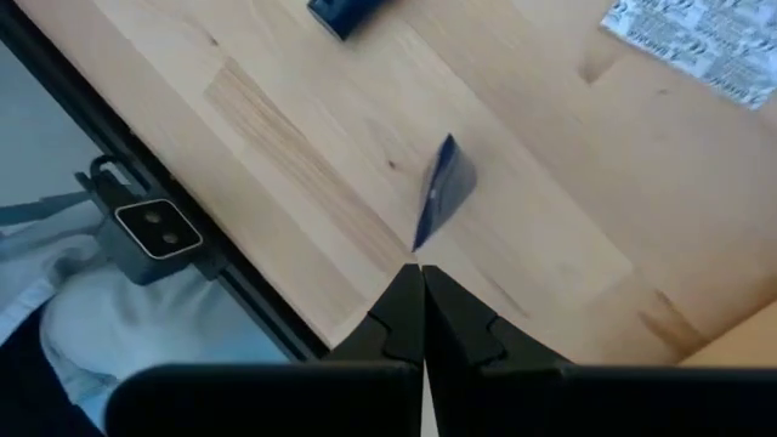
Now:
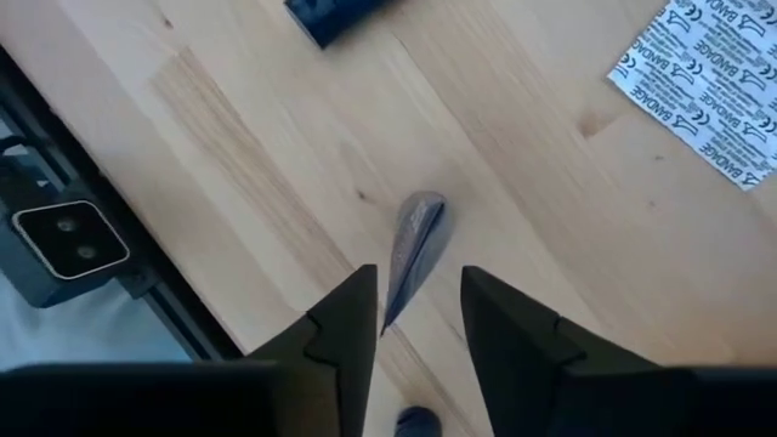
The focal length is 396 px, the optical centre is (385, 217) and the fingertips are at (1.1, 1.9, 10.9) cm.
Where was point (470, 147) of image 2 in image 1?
[481, 106]
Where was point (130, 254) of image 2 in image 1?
[203, 240]
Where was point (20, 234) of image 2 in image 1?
[121, 225]
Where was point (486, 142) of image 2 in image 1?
[495, 100]
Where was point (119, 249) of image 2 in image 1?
[194, 235]
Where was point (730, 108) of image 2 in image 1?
[726, 33]
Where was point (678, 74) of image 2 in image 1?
[670, 10]
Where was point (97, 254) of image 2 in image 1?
[178, 240]
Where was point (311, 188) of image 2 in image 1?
[348, 165]
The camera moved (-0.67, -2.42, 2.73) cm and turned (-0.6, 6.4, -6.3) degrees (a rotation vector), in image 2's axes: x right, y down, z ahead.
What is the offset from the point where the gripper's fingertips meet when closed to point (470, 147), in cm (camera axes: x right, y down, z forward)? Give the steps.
Same point in image 1: (481, 106)
Lens distortion: small
Corrected for the turn = (481, 106) rotated by (0.6, -6.4, 6.3) degrees = (447, 113)
Shift in y = 113 − 147 = -34 px
Pixels from centre = 113 − 217 = -104 px
Depth = (focal length × move down − pixels from centre × move ahead) ÷ shift = (396 × (-2.42) − (-104) × 2.73) ÷ (-34) = (-958.32 − (-283.92)) ÷ (-34) = -674.4 ÷ (-34) = 19.8 cm
Right of the camera = (x − centre x) × depth ÷ focal length = (470 − 385) × 19.8 ÷ 396 = 4.2 cm
Down from the camera = (y − centre y) × depth ÷ focal length = (147 − 217) × 19.8 ÷ 396 = -3.5 cm
Offset = (right, down, depth) − fingertips = (4.2, -3.5, 19.8) − (1.1, 1.9, 10.9) = (3.1, -5.4, 8.9) cm
If I closed now, would that point be between the fingertips? no
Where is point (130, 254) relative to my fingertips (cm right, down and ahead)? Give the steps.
Same point in image 1: (203, 240)
Lens distortion: small
Corrected for the turn = (203, 240) rotated by (0.6, -6.4, 6.3) degrees = (145, 213)
Shift in y = 213 − 254 = -41 px
Pixels from centre = 213 − 217 = -4 px
Depth = (focal length × move down − pixels from centre × move ahead) ÷ shift = (396 × (-2.42) − (-4) × 2.73) ÷ (-41) = (-958.32 − (-10.92)) ÷ (-41) = -947.4 ÷ (-41) = 23.1 cm
Right of the camera = (x − centre x) × depth ÷ focal length = (130 − 385) × 23.1 ÷ 396 = -14.9 cm
Down from the camera = (y − centre y) × depth ÷ focal length = (254 − 217) × 23.1 ÷ 396 = 2.2 cm
Offset = (right, down, depth) − fingertips = (-14.9, 2.2, 23.1) − (1.1, 1.9, 10.9) = (-16.0, 0.3, 12.2) cm
If I closed now, would that point be between the fingertips? no
